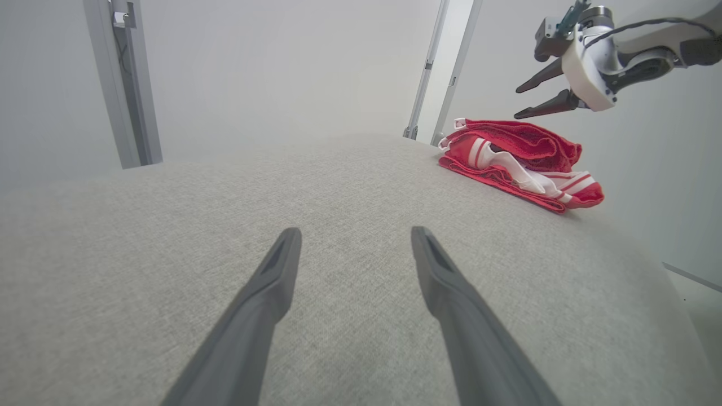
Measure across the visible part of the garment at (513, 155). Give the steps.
Physical span ≈ 17.1 cm
Edges: (455, 132), (601, 191)
Apparent span = √((601 − 455)² + (191 − 132)²) = 157 px
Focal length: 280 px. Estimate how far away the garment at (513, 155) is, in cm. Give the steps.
Depth = focal length × physical span ÷ apparent span = 280 × 17.1 ÷ 157 = 30.5 cm
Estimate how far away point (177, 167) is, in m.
0.243
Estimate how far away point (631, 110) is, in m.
0.770
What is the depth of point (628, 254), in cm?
26.2
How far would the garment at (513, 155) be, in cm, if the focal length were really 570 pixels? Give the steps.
Depth = focal length × physical span ÷ apparent span = 570 × 17.1 ÷ 157 = 62.1 cm
